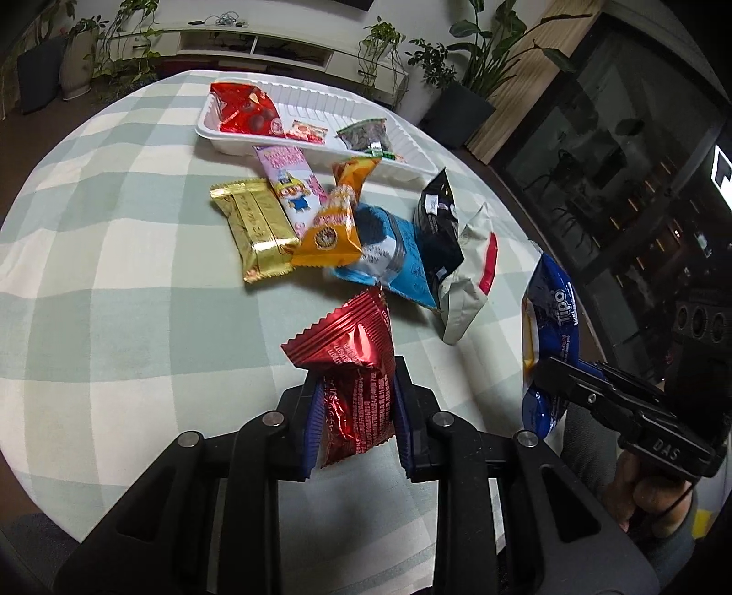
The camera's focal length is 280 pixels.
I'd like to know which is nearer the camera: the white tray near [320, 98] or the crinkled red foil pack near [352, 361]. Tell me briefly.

The crinkled red foil pack is the nearer one.

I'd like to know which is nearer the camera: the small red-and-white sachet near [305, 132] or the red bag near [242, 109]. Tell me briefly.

The red bag is the nearer one.

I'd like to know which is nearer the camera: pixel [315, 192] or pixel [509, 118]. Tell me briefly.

Pixel [315, 192] is the nearer one.

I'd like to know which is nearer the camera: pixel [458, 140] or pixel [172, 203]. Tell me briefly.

Pixel [172, 203] is the nearer one.

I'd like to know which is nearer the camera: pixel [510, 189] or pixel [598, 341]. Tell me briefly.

Pixel [598, 341] is the nearer one.

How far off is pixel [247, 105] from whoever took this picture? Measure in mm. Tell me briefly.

Estimated at 215 mm.

